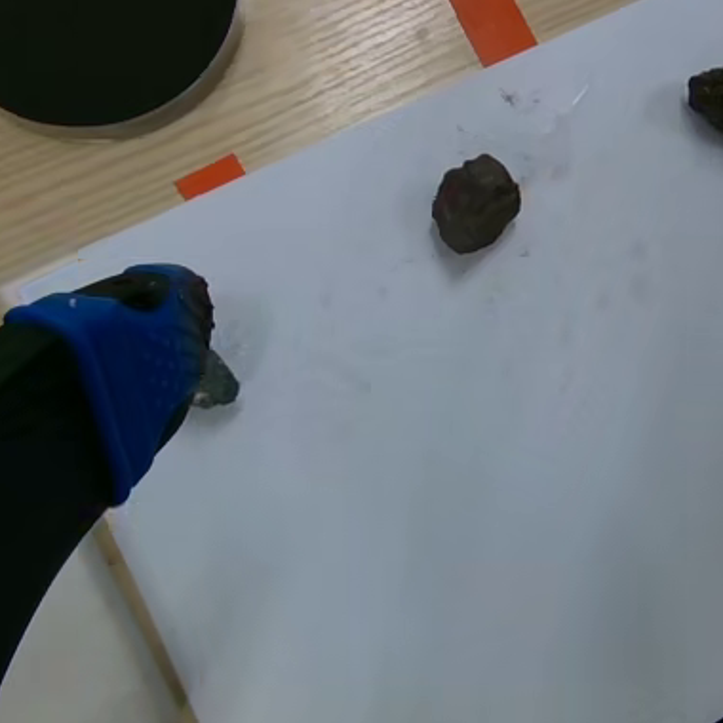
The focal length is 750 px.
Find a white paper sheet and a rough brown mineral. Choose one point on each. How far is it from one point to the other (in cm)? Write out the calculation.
White paper sheet: pixel (526, 493), depth ≈ 22.3 cm
Rough brown mineral: pixel (474, 204), depth ≈ 21.2 cm
Gap in the image plane ≈ 8.6 cm
Depth gap = 22.3 - 21.2 = 1.1 cm
Straight-line distance = sqrt(gap in the image plane^2 + depth gap^2) = sqrt(8.6^2 + 1.1^2) = 8.7 cm
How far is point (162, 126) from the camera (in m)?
0.224
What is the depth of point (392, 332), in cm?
22.4
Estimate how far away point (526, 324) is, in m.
0.229
